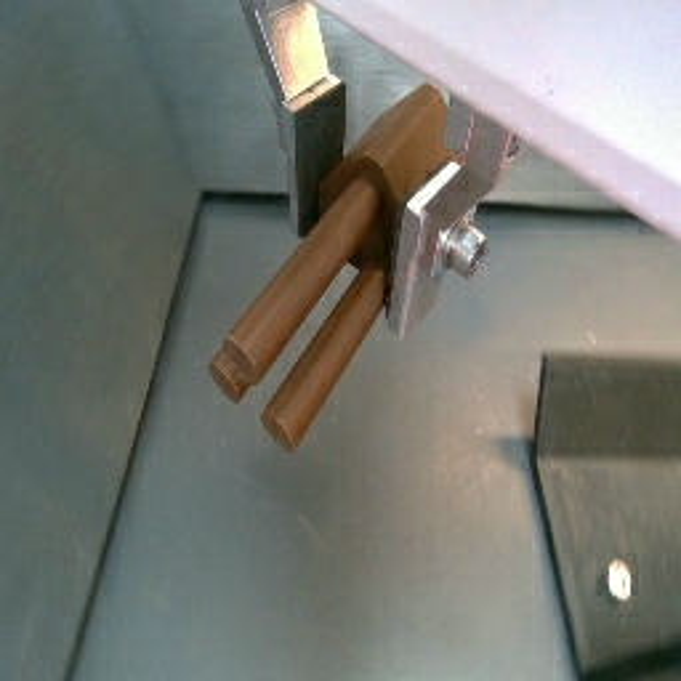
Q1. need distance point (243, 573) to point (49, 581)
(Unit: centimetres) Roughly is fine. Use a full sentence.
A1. The actual distance between point (243, 573) and point (49, 581) is close to 8 cm.

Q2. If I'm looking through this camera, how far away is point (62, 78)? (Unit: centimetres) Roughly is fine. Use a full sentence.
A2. The estimated depth of point (62, 78) from the camera is 23 cm.

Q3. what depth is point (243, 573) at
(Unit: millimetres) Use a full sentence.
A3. From the lens, point (243, 573) is about 189 mm away.

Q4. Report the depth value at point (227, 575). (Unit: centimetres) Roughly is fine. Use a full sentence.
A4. The depth of point (227, 575) is 19 cm.

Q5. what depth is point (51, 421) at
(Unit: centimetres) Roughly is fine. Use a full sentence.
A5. The z-distance from the camera to point (51, 421) is 18 cm.

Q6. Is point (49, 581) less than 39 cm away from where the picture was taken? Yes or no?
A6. yes

